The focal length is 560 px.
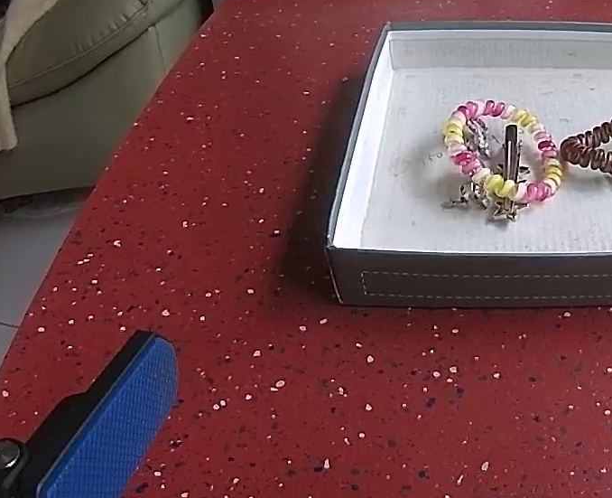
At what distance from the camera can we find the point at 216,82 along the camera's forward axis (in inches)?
16.26

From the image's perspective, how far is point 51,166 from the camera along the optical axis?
1.066 m

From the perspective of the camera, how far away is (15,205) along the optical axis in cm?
129.5

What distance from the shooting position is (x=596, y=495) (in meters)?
0.159

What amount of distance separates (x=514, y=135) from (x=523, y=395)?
0.143 metres

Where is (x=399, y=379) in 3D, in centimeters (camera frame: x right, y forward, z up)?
(3.5, 21.1, -5.1)

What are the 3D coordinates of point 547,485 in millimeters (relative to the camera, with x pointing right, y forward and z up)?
(78, 167, -84)

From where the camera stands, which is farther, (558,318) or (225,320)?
(225,320)

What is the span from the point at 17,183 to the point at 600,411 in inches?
47.29

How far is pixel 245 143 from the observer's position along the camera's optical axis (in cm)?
34.6

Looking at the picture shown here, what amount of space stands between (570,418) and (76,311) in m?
0.233

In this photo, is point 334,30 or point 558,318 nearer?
point 558,318

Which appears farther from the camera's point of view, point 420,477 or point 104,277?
point 104,277

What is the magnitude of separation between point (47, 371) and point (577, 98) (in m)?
0.338

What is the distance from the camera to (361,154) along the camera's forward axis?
0.884ft

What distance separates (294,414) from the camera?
210mm

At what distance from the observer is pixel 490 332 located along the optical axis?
21.6 cm

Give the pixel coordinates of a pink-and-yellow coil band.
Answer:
(501, 160)
